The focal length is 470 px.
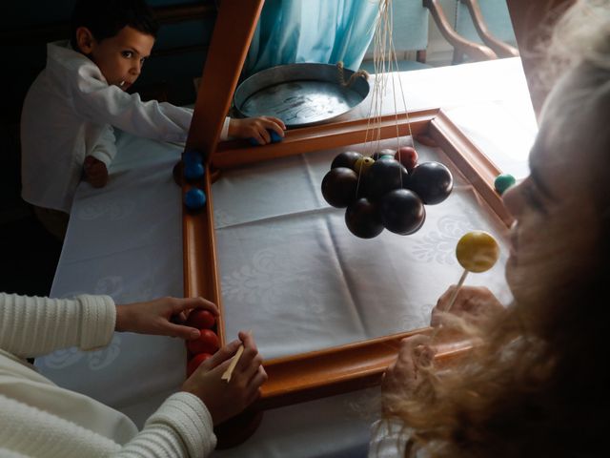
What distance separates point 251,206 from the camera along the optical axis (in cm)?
85

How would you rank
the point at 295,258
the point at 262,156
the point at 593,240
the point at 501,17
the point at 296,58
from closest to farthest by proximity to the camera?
1. the point at 593,240
2. the point at 295,258
3. the point at 262,156
4. the point at 296,58
5. the point at 501,17

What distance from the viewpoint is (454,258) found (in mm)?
710

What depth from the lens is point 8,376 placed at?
52 cm

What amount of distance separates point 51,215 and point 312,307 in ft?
2.78

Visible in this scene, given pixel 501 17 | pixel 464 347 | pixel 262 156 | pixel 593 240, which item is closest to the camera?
pixel 593 240

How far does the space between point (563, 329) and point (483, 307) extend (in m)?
0.25

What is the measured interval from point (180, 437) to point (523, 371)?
1.15ft

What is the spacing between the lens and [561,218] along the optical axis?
0.38 meters

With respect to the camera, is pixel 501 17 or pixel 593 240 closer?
pixel 593 240

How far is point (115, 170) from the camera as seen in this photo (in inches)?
39.0

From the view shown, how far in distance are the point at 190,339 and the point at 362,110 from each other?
70 centimetres

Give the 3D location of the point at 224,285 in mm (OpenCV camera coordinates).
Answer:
(-120, 84, 696)

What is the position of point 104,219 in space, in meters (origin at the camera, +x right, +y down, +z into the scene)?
(-0.37, -0.02, 0.86)

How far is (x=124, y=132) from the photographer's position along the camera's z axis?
3.69 ft

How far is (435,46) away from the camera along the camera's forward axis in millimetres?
2449

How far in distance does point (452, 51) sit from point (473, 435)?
2.43 m

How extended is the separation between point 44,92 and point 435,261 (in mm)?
932

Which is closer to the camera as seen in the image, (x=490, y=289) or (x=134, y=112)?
(x=490, y=289)

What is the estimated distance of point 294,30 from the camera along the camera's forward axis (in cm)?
152

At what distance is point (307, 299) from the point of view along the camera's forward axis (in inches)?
26.4

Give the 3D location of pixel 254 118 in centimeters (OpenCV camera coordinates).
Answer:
(-10, -22, 95)

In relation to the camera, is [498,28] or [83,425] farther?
[498,28]
